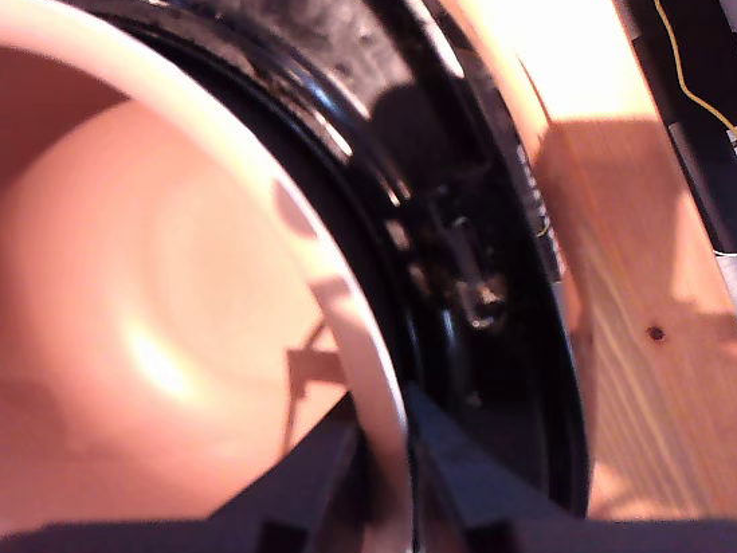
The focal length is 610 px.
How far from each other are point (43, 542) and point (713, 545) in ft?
0.200

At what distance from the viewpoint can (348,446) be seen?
0.334 feet

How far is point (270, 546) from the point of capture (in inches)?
2.45

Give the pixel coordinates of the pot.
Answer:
(155, 329)

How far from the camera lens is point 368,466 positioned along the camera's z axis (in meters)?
0.112

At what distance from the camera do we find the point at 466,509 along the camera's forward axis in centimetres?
8.2

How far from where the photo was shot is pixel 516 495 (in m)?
0.085

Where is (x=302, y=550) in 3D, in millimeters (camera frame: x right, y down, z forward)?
(-8, 33, 74)

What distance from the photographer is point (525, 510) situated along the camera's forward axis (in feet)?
0.265

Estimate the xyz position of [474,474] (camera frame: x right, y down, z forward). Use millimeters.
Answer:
(16, 29, 91)

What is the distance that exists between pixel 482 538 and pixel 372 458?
0.044 m

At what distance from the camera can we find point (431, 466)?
9.6 cm

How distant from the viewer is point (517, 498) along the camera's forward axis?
8.4 cm
